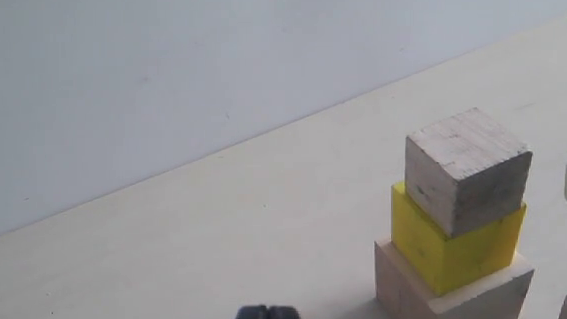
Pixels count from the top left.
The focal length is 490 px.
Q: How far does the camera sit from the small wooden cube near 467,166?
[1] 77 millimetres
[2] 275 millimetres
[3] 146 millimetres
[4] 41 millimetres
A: [2]
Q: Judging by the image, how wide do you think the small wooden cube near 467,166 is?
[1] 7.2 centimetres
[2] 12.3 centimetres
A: [1]
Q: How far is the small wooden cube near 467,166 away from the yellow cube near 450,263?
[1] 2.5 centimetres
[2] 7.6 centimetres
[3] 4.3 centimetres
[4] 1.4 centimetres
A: [2]
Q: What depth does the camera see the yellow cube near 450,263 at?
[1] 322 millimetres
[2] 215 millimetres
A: [1]
